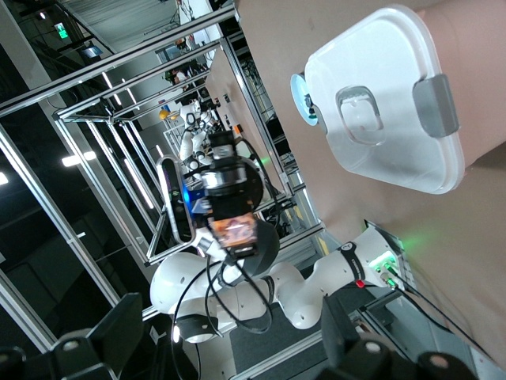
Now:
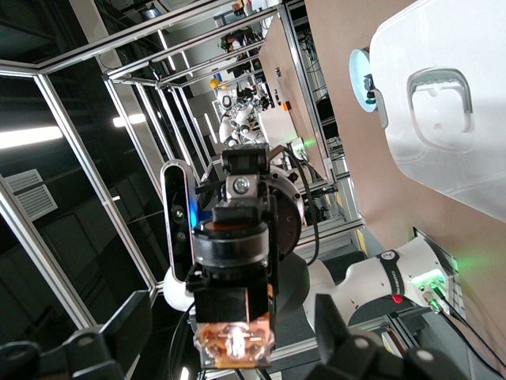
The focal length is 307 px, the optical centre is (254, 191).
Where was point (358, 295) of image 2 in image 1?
[326, 284]
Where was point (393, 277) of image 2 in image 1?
[353, 264]
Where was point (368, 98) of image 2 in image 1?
[310, 114]
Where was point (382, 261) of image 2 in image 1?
[342, 252]
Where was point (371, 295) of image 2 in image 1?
[338, 283]
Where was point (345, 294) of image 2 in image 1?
[315, 284]
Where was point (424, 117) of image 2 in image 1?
[351, 122]
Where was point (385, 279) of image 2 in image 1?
[347, 267]
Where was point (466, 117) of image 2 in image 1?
[377, 119]
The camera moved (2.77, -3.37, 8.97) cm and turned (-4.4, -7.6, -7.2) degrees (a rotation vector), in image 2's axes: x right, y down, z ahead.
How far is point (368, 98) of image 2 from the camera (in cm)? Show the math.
Match in image 1: (310, 114)
Lens distortion: small
Without the rotation = (310, 114) rotated by (4.4, 7.6, 7.2) degrees = (367, 96)
Parallax in y = 96 - 98 = -2 px, too small to triangulate
Depth by eye ≈ 88.3 cm
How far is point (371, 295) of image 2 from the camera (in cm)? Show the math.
Match in image 1: (338, 283)
Lens distortion: small
Without the rotation = (338, 283) rotated by (4.4, 7.6, 7.2) degrees = (370, 274)
Parallax in y = 274 - 295 = -21 px
Pixels from centre = 274 - 191 = 83 px
Depth = (focal length × move down - pixels from centre × move ahead) / parallax = (307 × (-3.37) - 83 × 8.97) / (-21) = (-1034.59 - 744.51) / (-21) = -1779.1 / (-21) = 84.7 cm
